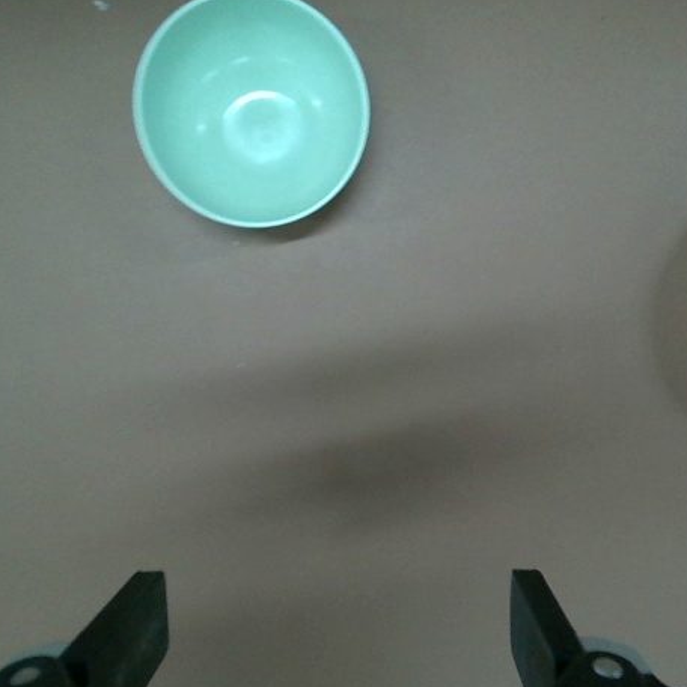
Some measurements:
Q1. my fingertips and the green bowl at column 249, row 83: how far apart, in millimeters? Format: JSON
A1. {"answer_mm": 331}

